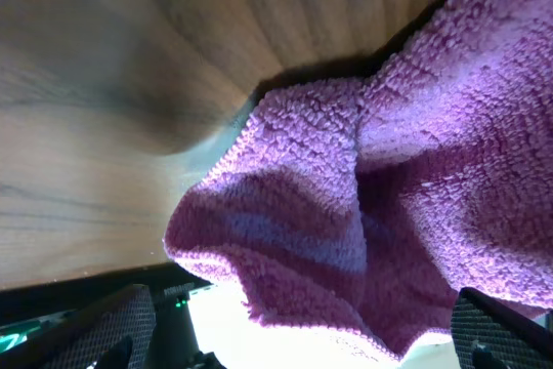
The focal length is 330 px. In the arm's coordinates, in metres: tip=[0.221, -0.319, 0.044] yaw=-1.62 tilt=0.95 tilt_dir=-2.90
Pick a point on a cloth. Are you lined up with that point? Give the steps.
Cloth: at (416, 182)
Spot straight below the gripper: (273, 240)
Offset right in the image ≈ 0.051 m
Offset up in the image ≈ -0.008 m (as if seen from straight overhead; perspective puts the point's pixel above the landing spot)
Image right, in the arm's axes = (cos(yaw), sin(yaw)) = (cos(-1.62), sin(-1.62)) = (-0.049, -0.999)
Image up, in the arm's axes = (-sin(yaw), cos(yaw)) = (0.999, -0.049)
Move = offset right · image right + offset up · image up = 0.051 · (-0.049, -0.999) + (-0.008) · (0.999, -0.049) = (-0.010, -0.051) m
Goal = tip + move = (0.221, -0.319) + (-0.010, -0.051) = (0.211, -0.370) m
Distance to move = √((-0.010)² + (-0.051)²) = 0.052 m
Lined up (within 0.02 m)? 0.052 ≥ 0.02, so no
